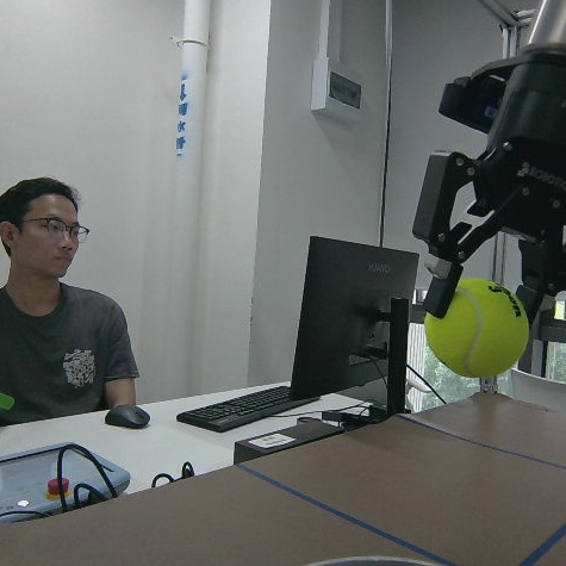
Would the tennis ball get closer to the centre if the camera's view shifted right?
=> yes
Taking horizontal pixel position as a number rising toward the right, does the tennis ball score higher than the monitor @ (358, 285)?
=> yes
